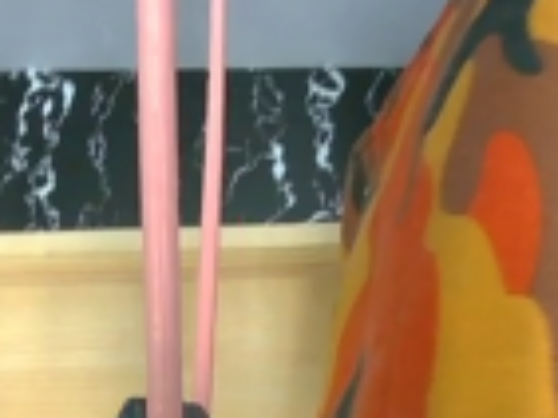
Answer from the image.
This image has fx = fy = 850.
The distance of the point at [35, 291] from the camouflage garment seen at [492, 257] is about 0.416 metres.
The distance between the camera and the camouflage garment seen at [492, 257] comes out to 0.210 metres.
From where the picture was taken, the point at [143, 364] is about 0.542 metres away.
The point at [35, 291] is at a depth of 0.562 metres.
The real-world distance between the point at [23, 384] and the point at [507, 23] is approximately 0.398 metres.
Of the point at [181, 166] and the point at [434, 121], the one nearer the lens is the point at [434, 121].
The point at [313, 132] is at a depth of 0.643 metres.
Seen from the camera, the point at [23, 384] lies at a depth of 0.531 metres.
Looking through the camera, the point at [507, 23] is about 0.253 metres away.
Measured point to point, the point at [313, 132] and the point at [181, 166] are 0.101 metres apart.
